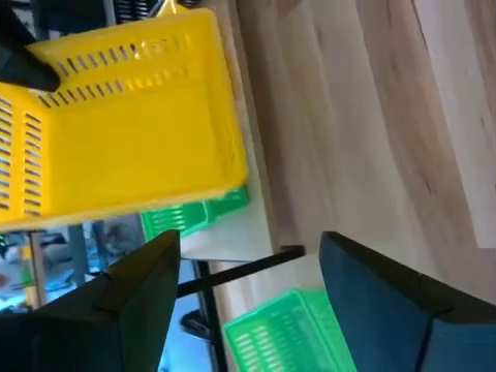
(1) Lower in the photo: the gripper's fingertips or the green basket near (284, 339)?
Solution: The green basket near (284, 339).
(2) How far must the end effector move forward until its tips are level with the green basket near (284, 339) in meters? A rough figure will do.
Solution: 0.22 meters.
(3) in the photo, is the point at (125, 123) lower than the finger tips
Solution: No.
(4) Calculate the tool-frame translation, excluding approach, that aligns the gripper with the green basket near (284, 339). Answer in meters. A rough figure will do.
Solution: Right 0.06 meters and down 0.25 meters.
